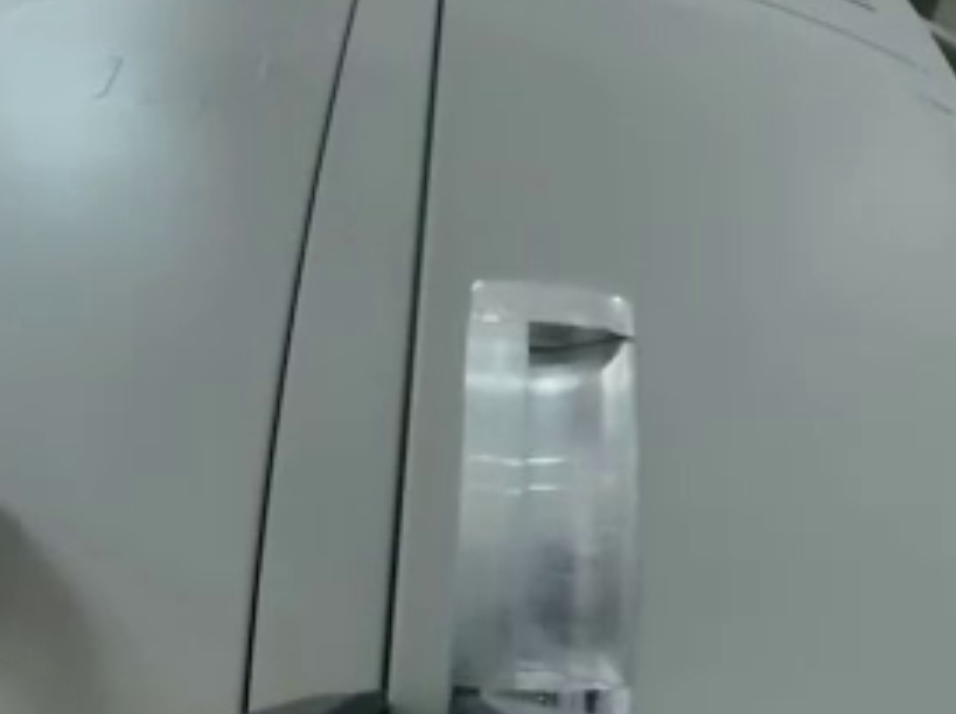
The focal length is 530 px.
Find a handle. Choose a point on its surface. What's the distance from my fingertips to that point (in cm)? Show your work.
Where the fingertips would meet: pixel (381, 684), depth ≈ 10.7 cm
Handle: pixel (551, 491), depth ≈ 12.0 cm
Ahead = object depth − fingertip depth = 12.0 − 10.7 = 1.3 cm
Right of the fingertips ≈ 3.9 cm
Down from the fingertips ≈ -4.0 cm
Distance = √(ahead² + right² + down²) = √(1.3² + 3.9² + (-4.0)²) = 5.7 cm
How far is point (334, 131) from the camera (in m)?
0.143
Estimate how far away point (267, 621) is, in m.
0.109
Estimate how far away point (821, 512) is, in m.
0.121
